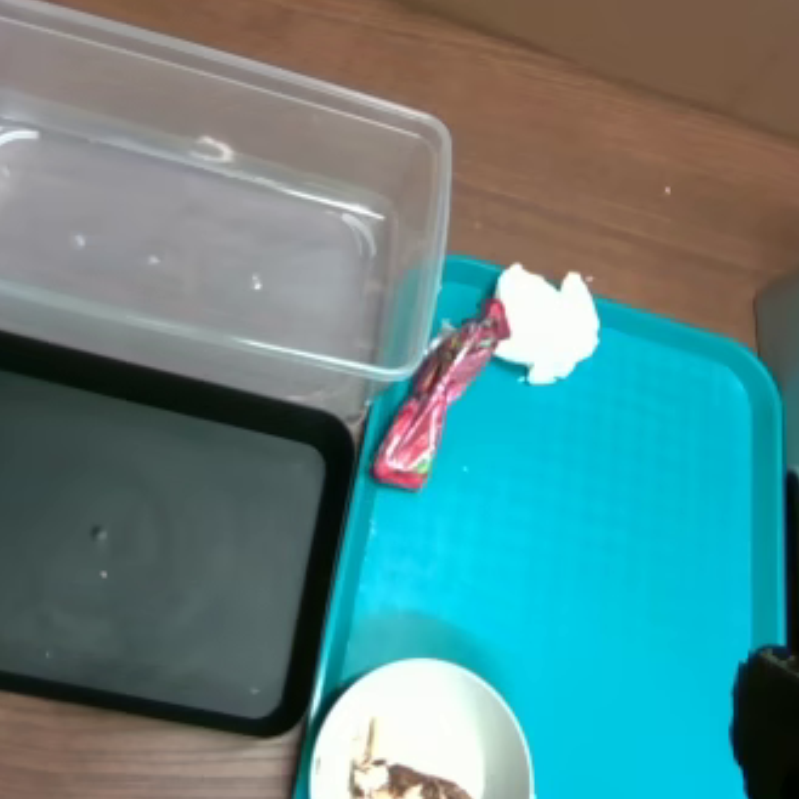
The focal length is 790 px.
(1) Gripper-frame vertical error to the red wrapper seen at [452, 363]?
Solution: down 133 millimetres
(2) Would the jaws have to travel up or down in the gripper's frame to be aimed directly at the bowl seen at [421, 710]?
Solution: down
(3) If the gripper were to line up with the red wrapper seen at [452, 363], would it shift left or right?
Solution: right
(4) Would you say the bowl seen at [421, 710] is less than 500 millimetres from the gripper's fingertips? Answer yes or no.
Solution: yes
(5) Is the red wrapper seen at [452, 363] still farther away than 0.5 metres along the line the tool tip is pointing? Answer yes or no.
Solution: no
